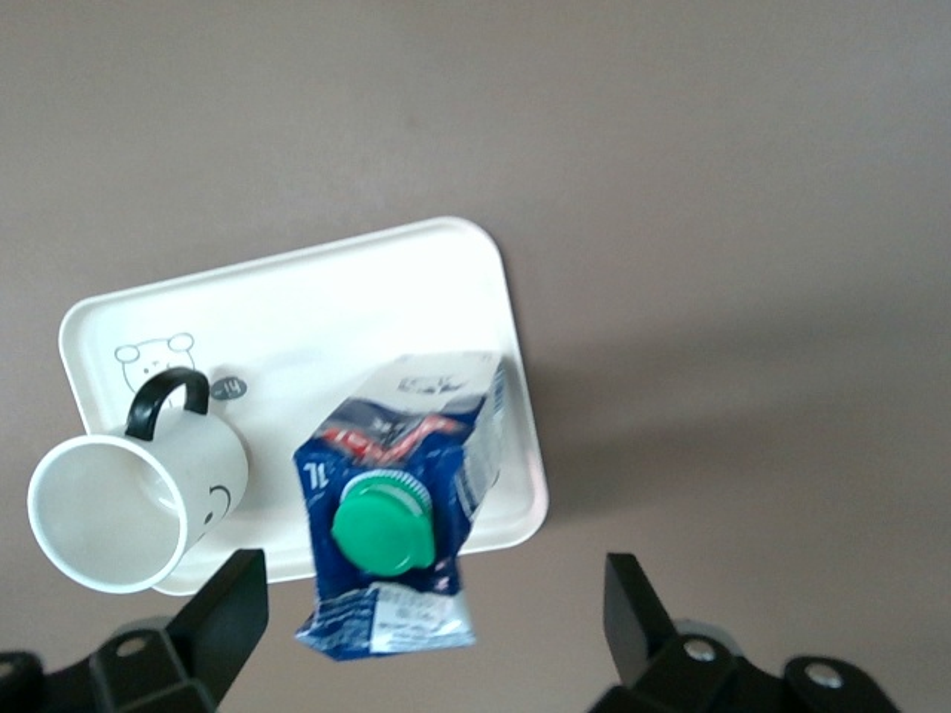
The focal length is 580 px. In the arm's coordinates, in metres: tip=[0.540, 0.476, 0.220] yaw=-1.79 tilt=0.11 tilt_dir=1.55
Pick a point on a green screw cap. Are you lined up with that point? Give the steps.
Green screw cap: pixel (382, 523)
Spot straight below the gripper: (460, 510)
Error right in the image: about -0.024 m
Error up in the image: about 0.001 m
Image right, in the arm's axes = (cos(yaw), sin(yaw)) = (cos(-1.79), sin(-1.79)) = (-0.217, -0.976)
Image up, in the arm's axes = (-sin(yaw), cos(yaw)) = (0.976, -0.217)
Move = error right * image right + error up * image up = -0.024 * (-0.217, -0.976) + 0.001 * (0.976, -0.217) = (0.006, 0.023) m
Target = tip + move = (0.540, 0.476) + (0.006, 0.023) = (0.546, 0.499) m
Length of the move = sqrt(0.006^2 + 0.023^2) = 0.024 m
Lined up (within 0.02 m)? 0.024 >= 0.02, so no
